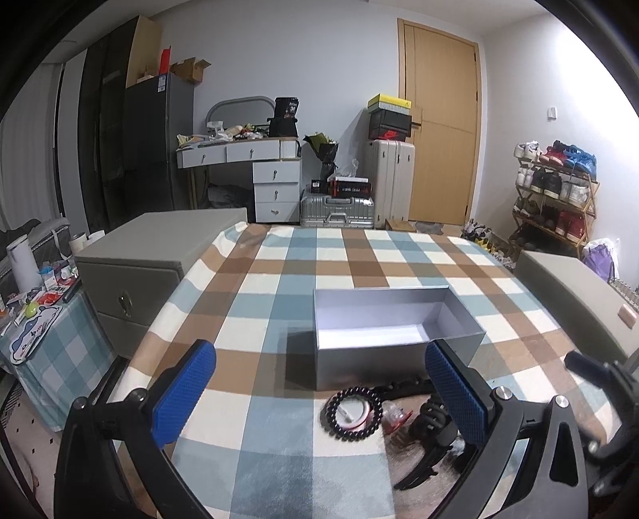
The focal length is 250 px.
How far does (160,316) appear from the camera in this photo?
0.966ft

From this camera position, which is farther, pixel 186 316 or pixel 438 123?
pixel 438 123

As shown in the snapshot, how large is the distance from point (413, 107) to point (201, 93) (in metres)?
1.953

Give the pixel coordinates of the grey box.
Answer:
[393, 339]

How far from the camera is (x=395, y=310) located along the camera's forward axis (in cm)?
30.6

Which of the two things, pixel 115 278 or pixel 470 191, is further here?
pixel 470 191

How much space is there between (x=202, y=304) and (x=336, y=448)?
28.6cm

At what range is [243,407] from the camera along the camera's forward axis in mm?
208

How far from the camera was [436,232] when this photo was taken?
6.772ft

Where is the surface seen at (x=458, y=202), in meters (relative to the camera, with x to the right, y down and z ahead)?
(1.438, -0.734, 2.192)

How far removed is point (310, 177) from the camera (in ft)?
6.618

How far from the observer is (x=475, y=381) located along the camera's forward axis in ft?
0.241

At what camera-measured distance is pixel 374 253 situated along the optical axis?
53.4 cm

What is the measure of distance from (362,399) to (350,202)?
141.0 cm

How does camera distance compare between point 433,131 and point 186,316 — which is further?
point 433,131

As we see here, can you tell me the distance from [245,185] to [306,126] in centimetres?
75.4

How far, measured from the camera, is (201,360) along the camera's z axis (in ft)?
0.297

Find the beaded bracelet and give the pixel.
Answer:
(352, 408)

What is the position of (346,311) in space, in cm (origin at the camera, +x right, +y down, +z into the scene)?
(3.3, 4.7, 30.1)
